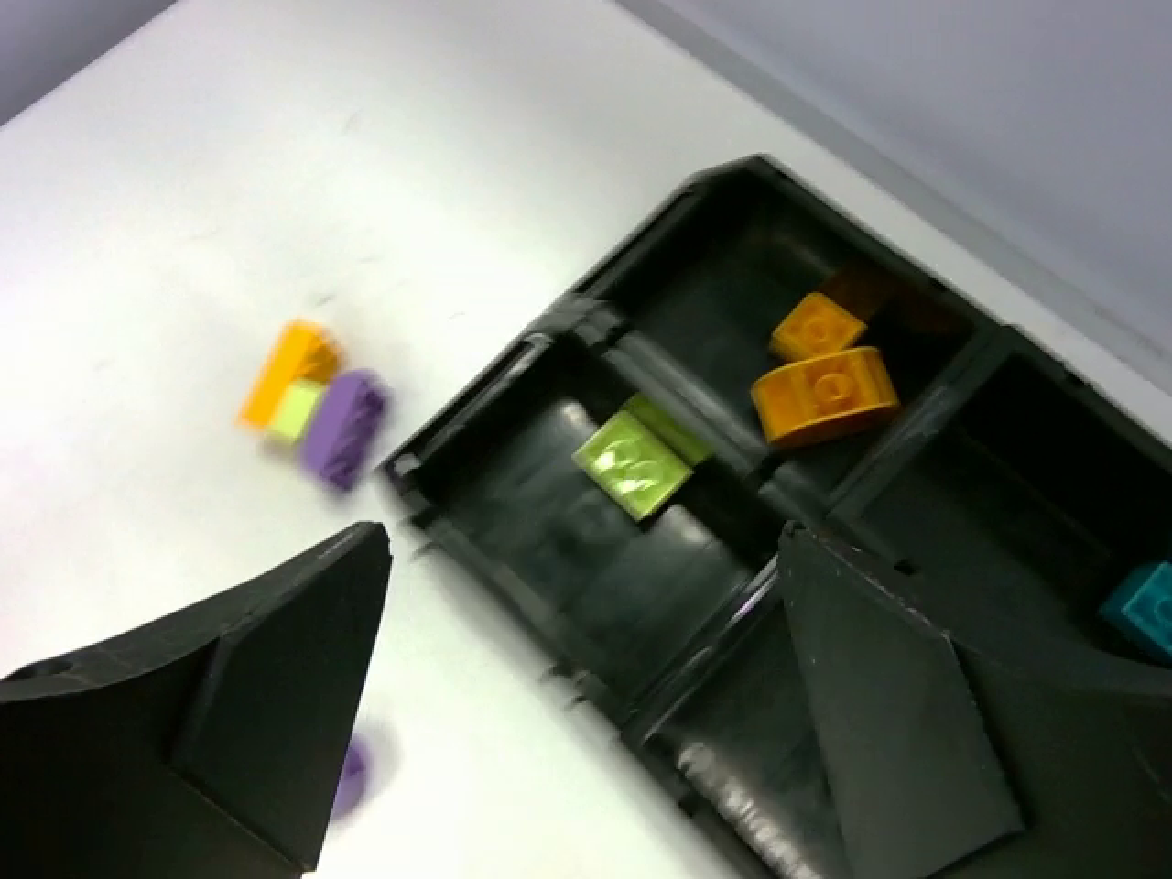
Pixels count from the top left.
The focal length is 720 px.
- Using column numbers that increase to the right, is the column of the orange brick at [824, 398] the bigger number compared with the yellow-green brick at [303, 394]?
Options: no | yes
- yes
- Which would survive longer if the image were gradually cropped from the left: the yellow-green brick at [303, 394] or the orange brick at [824, 398]?
Options: the orange brick | the yellow-green brick
- the orange brick
